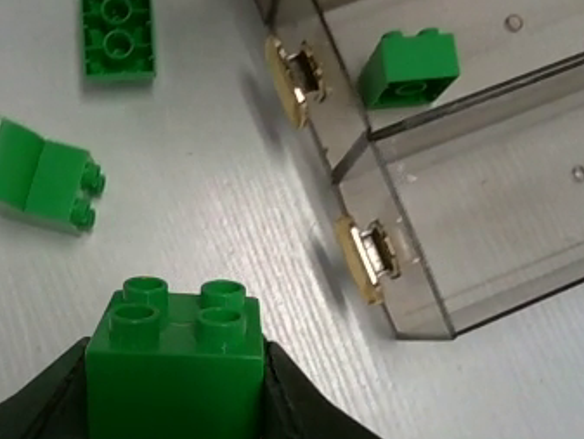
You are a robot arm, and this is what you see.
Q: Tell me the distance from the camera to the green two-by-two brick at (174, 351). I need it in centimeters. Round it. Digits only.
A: 12
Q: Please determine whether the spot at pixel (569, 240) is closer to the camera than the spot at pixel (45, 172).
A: No.
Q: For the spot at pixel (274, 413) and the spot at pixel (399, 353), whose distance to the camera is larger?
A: spot at pixel (399, 353)
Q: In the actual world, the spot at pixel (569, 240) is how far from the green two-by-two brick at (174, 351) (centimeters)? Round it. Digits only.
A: 26
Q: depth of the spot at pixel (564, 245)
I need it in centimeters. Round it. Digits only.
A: 33
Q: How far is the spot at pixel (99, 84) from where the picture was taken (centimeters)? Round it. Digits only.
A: 31
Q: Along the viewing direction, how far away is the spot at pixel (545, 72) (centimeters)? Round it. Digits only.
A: 28
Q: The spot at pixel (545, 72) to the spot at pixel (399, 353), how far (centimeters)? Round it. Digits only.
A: 13
